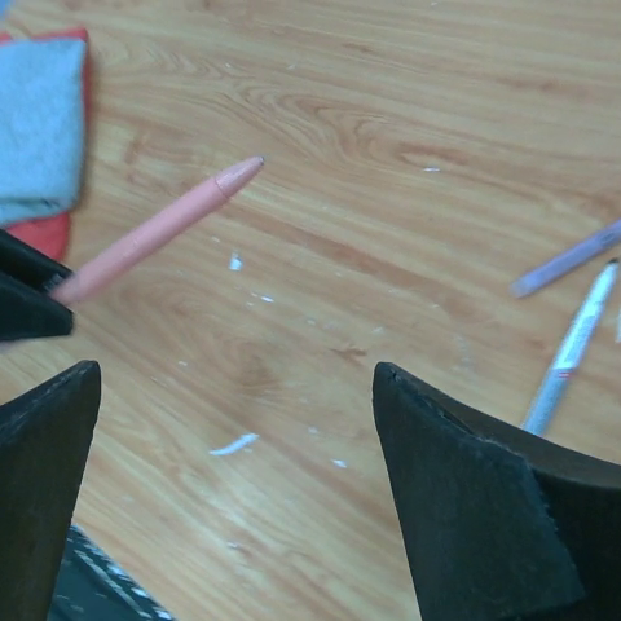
<question>Would the white pen at (575, 343) remain out ahead of the end effector after it moves 4 cm forward?</question>
<answer>Yes</answer>
<question>how much left or right till im lined up with the white pen at (575, 343)</question>
<answer>20.1 cm to the right</answer>
